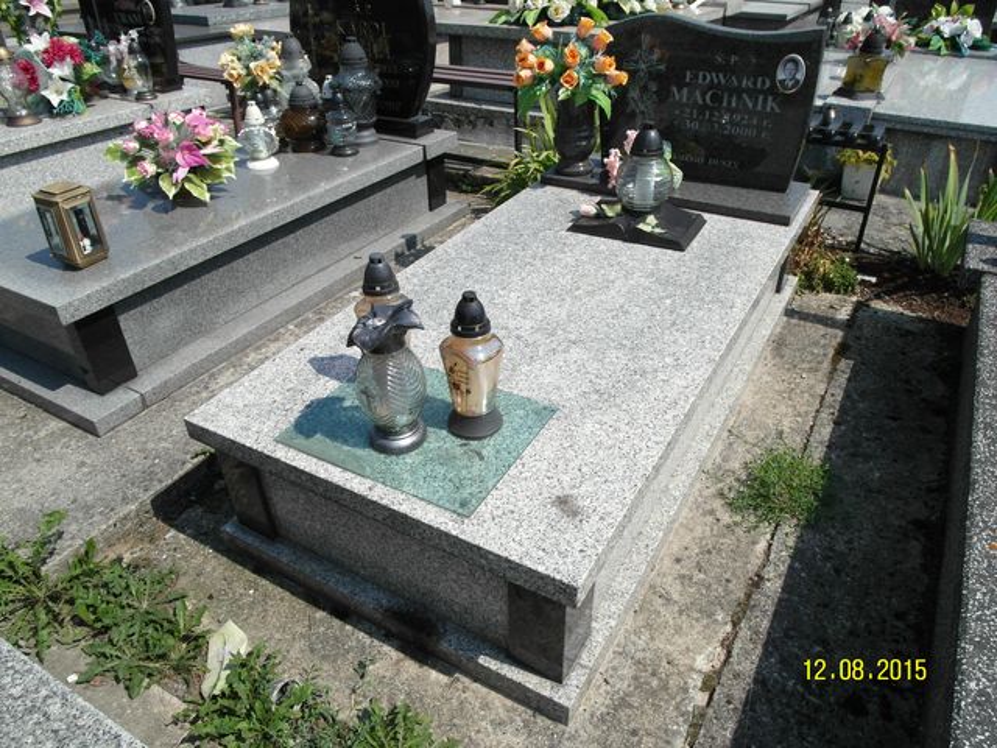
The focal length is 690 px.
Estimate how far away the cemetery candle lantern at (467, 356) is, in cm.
143.1
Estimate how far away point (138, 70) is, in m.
3.51
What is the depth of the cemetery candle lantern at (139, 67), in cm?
358.2
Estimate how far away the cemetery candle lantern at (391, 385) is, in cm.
139.7
